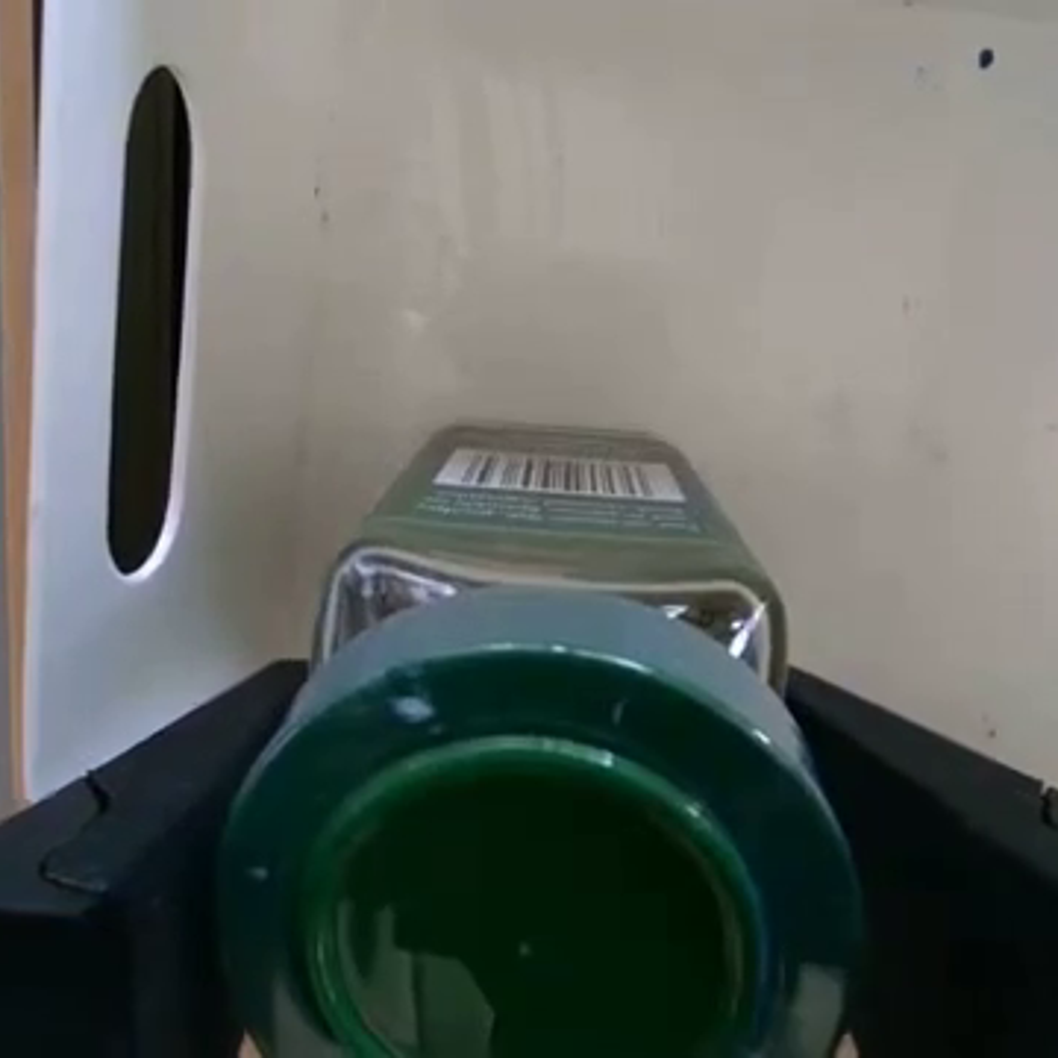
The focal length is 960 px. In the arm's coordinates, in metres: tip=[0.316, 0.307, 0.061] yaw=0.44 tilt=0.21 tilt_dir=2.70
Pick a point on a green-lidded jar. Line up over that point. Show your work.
Green-lidded jar: pixel (539, 880)
Where the gripper would land: (528, 704)
Gap right in the image ≈ 0.003 m
Gap up in the image ≈ 0.005 m (measured in the arm's xy plane; from this camera angle, the point appears below the landing spot)
Image right, in the arm's axes = (cos(yaw), sin(yaw)) = (cos(0.44), sin(0.44)) = (0.905, 0.426)
Image up, in the arm's axes = (-sin(yaw), cos(yaw)) = (-0.426, 0.905)
Move = gap right × image right + gap up × image up = 0.003 × (0.905, 0.426) + 0.005 × (-0.426, 0.905) = (0.001, 0.006) m
New position = tip + move = (0.316, 0.307) + (0.001, 0.006) = (0.317, 0.313) m
Distance to move = √(0.001² + 0.006²) = 0.006 m
Already lined up (within 0.02 m)? 0.006 < 0.02, so yes
